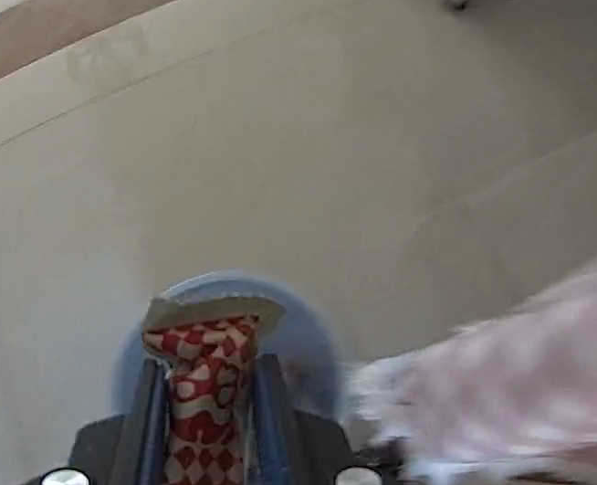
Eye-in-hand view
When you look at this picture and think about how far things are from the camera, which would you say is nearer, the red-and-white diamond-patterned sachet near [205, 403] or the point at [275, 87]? red-and-white diamond-patterned sachet near [205, 403]
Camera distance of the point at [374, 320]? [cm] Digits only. 81.2
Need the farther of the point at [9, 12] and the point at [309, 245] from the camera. point at [9, 12]
